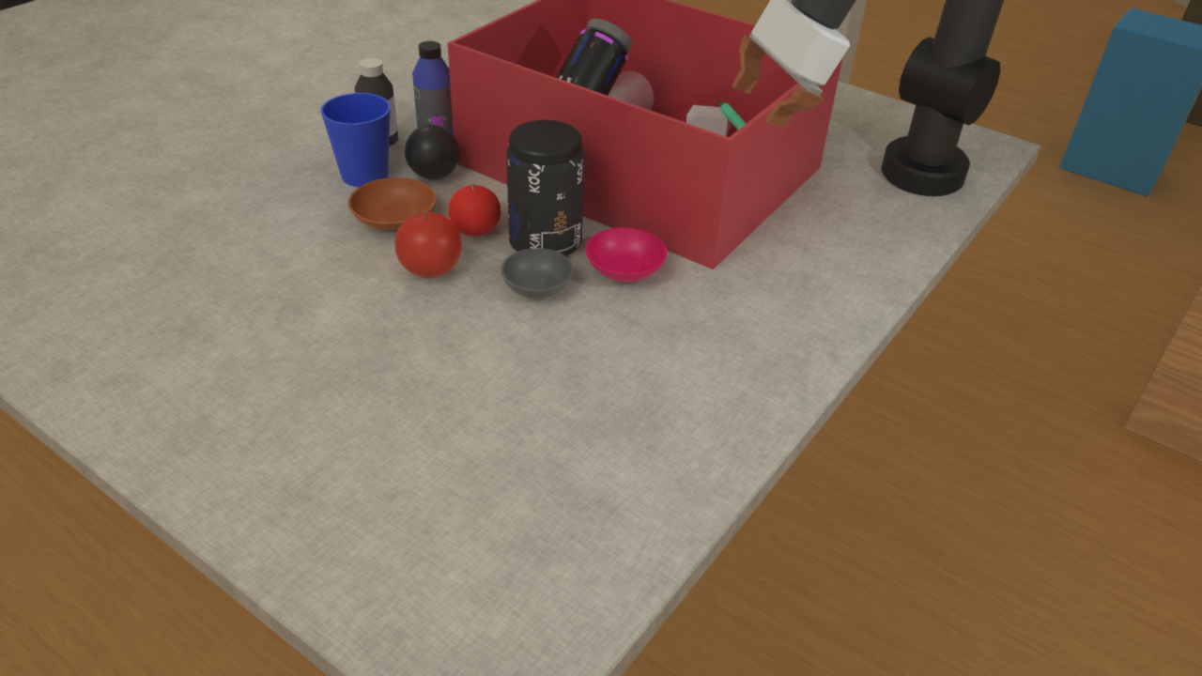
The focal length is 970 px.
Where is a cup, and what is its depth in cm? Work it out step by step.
Pixel: (359, 140)
Opposite edges: (350, 93), (377, 179)
Apparent span = √((377 - 350)² + (179 - 93)²) = 90 px
True span ≈ 11.7 cm
Distance = focal length × true span / apparent span = 970 × 11.7 / 90 = 126.1 cm
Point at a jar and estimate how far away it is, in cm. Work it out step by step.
Pixel: (545, 186)
Opposite edges: (545, 120), (545, 248)
Apparent span = 248 - 120 = 128 px
True span ≈ 14.4 cm
Distance = focal length × true span / apparent span = 970 × 14.4 / 128 = 109.1 cm
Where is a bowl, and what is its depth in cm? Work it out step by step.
Pixel: (536, 272)
Opposite edges: (501, 273), (572, 273)
Apparent span = 572 - 501 = 71 px
True span ≈ 8.0 cm
Distance = focal length × true span / apparent span = 970 × 8.0 / 71 = 109.3 cm
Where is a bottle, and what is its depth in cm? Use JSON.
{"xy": [432, 87], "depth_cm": 130.7}
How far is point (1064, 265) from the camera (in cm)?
269.5
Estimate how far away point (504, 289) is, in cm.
110.1
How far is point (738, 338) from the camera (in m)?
1.05
